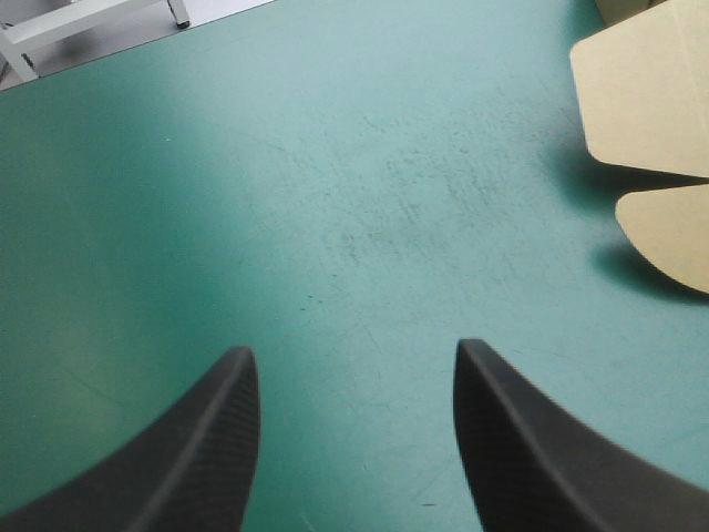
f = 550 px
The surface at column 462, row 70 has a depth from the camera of 24.4 inches.
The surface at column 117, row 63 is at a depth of 27.6 inches.
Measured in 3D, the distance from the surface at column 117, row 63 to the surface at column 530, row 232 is 21.4 inches.
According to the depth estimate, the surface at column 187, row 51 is 27.4 inches from the camera.
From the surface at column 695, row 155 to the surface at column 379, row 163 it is 10.8 inches.
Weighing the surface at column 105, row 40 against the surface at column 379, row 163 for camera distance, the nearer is the surface at column 379, row 163.
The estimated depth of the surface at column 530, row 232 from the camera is 19.7 inches.
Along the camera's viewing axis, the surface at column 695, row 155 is 16.8 inches out.
